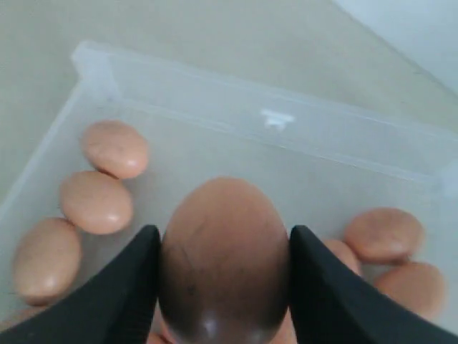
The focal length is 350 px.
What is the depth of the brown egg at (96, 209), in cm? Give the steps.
Actual size ≈ 4.4 cm
Endpoints: (96, 171), (96, 233)
Size in the image = 233 - 171 = 62 px
Distance = focal length · actual size / size in the image = 350 · 4.4 / 62 = 24.8 cm
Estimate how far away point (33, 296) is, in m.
0.224
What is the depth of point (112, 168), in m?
0.264
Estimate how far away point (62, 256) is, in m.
0.232
